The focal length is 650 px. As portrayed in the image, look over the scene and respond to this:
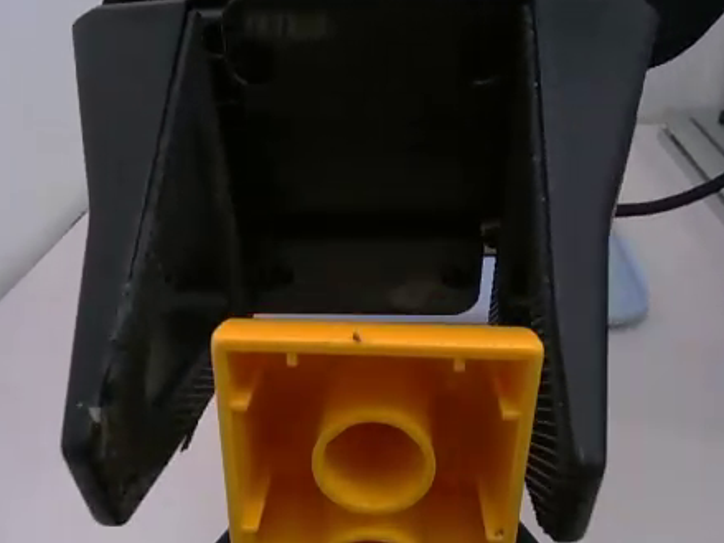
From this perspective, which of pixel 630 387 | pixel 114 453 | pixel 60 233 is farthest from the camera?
pixel 60 233

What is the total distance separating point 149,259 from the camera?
0.08 meters

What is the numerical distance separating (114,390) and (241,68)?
6.6cm

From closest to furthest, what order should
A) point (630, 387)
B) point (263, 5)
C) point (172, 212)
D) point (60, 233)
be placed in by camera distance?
point (172, 212)
point (263, 5)
point (630, 387)
point (60, 233)

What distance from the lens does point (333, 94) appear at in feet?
0.39

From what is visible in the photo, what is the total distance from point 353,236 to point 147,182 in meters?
0.06

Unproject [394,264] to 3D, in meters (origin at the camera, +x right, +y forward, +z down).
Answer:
(0.007, 0.141, -0.001)

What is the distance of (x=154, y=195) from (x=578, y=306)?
0.177 feet

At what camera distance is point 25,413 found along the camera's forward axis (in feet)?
1.48

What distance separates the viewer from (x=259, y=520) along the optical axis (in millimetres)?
73

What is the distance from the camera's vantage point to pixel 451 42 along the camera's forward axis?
0.365 feet

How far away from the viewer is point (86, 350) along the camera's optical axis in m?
0.07

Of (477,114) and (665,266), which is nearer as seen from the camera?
(477,114)

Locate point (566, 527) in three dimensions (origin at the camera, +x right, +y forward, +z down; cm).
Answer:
(2.3, 7.0, 2.9)

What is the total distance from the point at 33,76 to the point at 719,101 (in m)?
0.79

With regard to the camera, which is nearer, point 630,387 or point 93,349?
point 93,349

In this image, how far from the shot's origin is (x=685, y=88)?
0.81 metres

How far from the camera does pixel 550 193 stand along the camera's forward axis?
0.08 metres

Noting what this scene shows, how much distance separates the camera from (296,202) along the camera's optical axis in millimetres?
132

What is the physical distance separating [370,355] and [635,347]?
45.0 centimetres

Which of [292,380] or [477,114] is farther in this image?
[477,114]

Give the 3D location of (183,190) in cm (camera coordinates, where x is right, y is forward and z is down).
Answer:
(-2.6, 9.6, -1.2)

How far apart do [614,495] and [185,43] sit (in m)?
0.35
